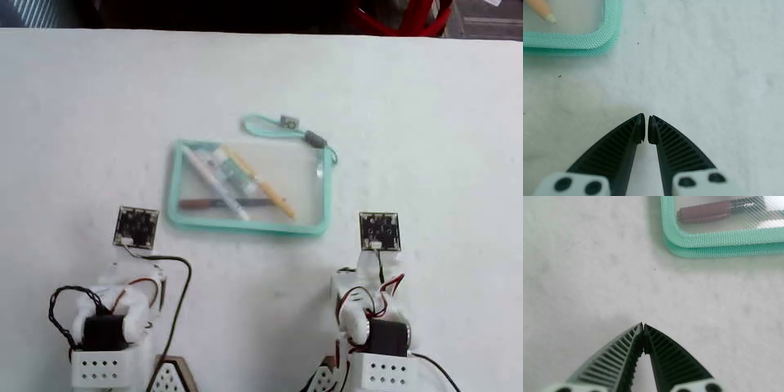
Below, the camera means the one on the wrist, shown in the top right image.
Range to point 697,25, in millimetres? 163 mm
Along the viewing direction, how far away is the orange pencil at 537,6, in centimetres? 14.9 cm
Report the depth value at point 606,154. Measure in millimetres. 95 mm
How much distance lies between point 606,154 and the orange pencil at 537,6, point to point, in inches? 5.4 in
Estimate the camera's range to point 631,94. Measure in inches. 6.2 in
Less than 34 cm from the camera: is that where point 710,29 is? yes
